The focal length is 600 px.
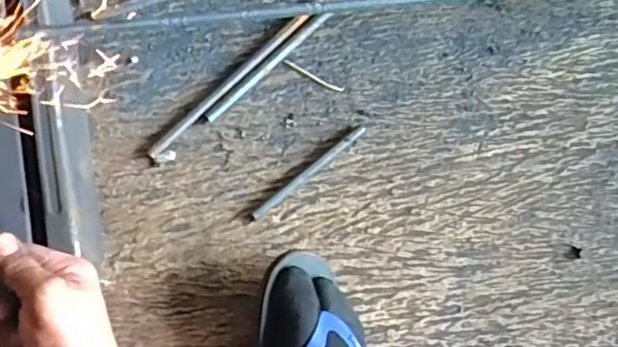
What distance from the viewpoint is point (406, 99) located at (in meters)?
0.656

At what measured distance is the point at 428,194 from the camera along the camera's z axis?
0.642 m

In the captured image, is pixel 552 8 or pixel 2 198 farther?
pixel 552 8

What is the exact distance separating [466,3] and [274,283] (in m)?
0.391

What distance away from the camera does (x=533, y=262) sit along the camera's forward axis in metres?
0.645

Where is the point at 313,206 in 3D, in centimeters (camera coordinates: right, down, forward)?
(0.4, 3.4, 62.7)

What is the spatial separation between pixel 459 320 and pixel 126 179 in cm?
37.6

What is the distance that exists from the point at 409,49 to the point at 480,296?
28.0 cm

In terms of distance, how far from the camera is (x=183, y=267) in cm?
59.9

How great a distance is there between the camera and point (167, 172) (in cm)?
61.3

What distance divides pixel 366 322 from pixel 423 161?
183 mm

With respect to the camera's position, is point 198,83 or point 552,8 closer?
point 198,83

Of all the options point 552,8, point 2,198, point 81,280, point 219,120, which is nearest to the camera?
point 81,280

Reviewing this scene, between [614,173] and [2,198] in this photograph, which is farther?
[614,173]

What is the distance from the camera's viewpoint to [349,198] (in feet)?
2.076

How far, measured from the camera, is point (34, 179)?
0.531 metres

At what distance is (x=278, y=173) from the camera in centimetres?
62.4

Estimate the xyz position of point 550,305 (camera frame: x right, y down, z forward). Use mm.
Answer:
(258, 141, 638)

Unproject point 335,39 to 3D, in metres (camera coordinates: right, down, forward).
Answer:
(0.029, -0.148, 0.657)

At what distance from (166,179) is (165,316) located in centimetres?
13.7

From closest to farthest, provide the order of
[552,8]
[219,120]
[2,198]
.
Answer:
[2,198], [219,120], [552,8]

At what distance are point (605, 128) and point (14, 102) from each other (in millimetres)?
617

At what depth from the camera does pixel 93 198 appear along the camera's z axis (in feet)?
1.906
